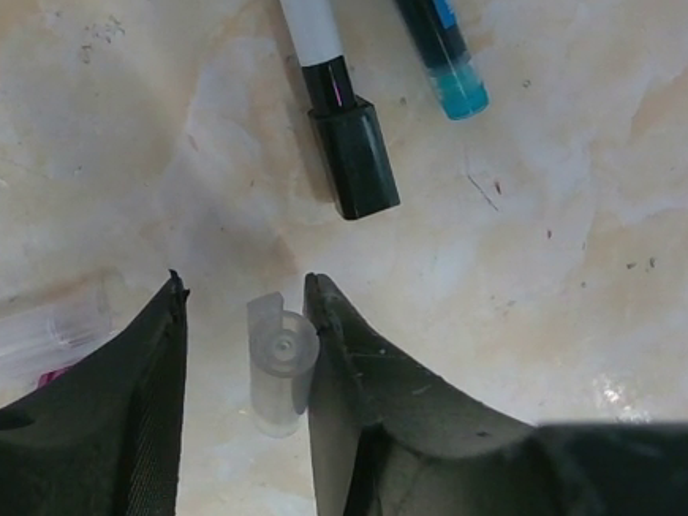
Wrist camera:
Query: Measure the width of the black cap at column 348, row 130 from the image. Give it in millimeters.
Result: 13 millimeters.
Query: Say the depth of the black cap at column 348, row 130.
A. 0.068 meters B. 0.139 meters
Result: B
